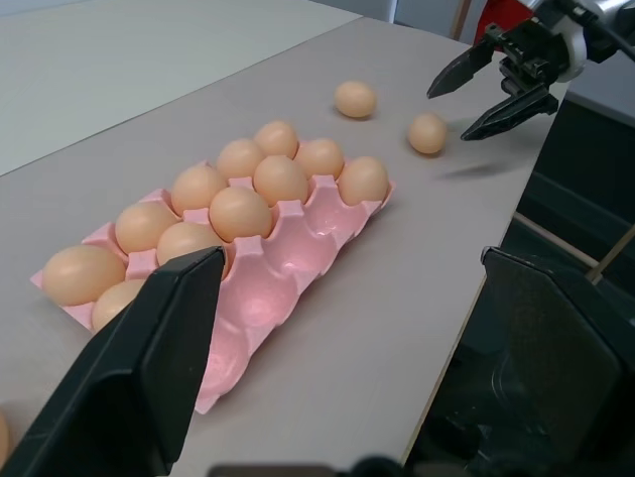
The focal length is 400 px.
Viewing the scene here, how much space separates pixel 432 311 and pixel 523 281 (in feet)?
0.62

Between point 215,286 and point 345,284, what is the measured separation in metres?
0.19

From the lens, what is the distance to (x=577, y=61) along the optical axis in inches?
13.34

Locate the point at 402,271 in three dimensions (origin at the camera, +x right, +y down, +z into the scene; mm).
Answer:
(62, 24, 290)

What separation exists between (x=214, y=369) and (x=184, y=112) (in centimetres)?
31.2

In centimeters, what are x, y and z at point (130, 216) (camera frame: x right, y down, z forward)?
(-11.1, -1.3, 23.6)

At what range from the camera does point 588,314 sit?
67 mm

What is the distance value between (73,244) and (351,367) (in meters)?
0.21

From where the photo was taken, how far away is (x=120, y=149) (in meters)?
0.37

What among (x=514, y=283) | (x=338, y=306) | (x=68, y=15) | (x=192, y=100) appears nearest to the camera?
(x=514, y=283)

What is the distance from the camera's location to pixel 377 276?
0.28 m

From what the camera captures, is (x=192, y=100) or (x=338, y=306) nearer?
(x=338, y=306)

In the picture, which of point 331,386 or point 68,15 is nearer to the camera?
point 331,386

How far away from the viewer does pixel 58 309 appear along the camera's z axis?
23.9cm

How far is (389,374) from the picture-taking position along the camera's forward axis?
0.23 metres

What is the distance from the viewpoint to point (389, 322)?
0.26 m

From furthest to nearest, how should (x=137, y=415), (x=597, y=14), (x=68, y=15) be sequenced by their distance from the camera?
(x=68, y=15)
(x=597, y=14)
(x=137, y=415)

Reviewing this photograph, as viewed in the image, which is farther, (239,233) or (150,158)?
(150,158)

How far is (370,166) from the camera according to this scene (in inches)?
12.07

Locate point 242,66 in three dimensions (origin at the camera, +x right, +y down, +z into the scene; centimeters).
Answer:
(-10.1, -23.3, 53.3)

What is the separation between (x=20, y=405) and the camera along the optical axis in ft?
0.65

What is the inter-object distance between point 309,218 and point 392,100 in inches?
11.03

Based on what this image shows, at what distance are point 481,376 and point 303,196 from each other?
360 mm
